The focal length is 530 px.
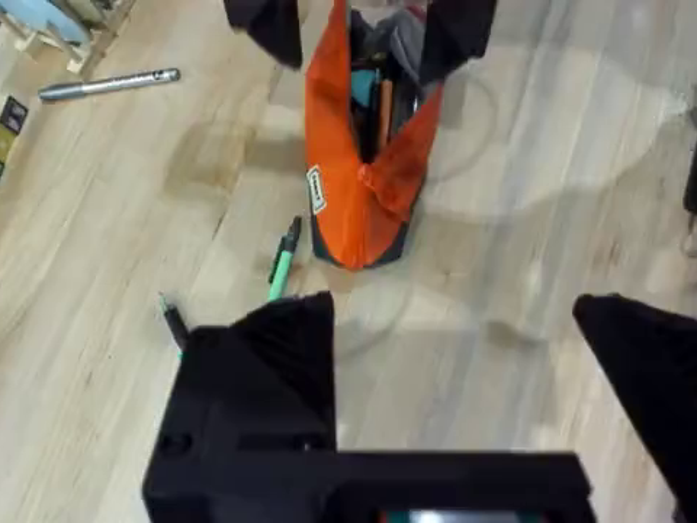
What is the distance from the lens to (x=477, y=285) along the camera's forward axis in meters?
0.455

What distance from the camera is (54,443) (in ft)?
1.463

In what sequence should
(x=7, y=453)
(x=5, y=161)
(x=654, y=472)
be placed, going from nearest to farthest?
(x=654, y=472) → (x=7, y=453) → (x=5, y=161)

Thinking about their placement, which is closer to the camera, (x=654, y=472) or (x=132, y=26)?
(x=654, y=472)

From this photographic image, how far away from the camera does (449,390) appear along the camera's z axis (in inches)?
17.14

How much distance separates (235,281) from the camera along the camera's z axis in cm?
47.0

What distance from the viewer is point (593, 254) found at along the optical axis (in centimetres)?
45.5

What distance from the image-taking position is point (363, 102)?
472mm

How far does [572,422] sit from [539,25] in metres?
0.364

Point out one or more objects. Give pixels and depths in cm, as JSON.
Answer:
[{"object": "green pen", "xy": [285, 260], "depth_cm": 46.3}, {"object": "silver pen", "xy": [108, 87], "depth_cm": 52.2}, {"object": "black pen", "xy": [173, 320], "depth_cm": 46.0}]

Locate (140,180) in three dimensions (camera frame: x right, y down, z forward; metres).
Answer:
(-0.199, -0.077, 0.501)

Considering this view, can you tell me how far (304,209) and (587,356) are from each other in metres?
0.270

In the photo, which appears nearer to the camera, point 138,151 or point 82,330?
point 82,330

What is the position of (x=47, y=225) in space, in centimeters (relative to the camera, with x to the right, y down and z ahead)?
(-28.6, -3.4, 49.6)

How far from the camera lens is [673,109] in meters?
0.482

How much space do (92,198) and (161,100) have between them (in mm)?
117

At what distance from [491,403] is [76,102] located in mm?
487

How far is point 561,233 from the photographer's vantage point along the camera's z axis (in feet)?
1.514
